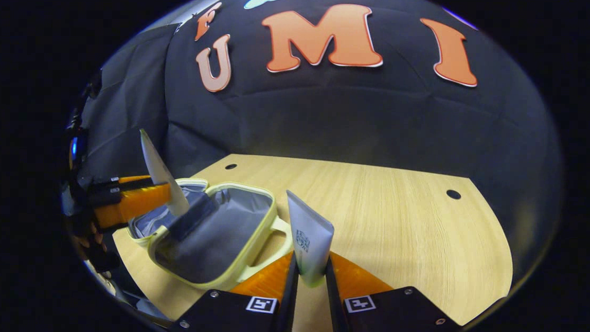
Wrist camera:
Question: How far is the small white tube at 310,244 from where the picture was taken? (Unit: millimeters)
Answer: 95 millimetres

Question: How far is point 361,92 from where the picture was taken? (Unit: millimeters)
Answer: 420 millimetres

Question: How far is the pale yellow case at 216,234 from where the picture was taken? (Unit: millimeters)
Answer: 316 millimetres

Question: How far is the wooden table at 391,213 from where the picture was taken? (Unit: millimeters)
Answer: 334 millimetres

Question: How far is point 243,204 from where the picture was taken? (Unit: millimeters)
Answer: 404 millimetres

Question: How far is point 362,239 from where the picture was taken? (Unit: millimeters)
Answer: 283 millimetres

